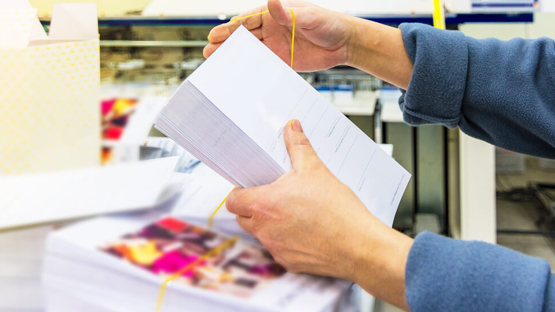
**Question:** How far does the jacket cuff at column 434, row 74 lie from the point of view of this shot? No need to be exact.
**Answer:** About 73 centimeters

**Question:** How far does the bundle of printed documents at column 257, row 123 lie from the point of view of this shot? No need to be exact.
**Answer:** About 55 centimeters

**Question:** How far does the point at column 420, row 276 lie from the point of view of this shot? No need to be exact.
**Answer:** About 49 centimeters

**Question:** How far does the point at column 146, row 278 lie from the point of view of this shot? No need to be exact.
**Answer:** About 38 centimeters

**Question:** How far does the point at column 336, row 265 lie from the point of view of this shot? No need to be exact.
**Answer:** About 50 centimeters

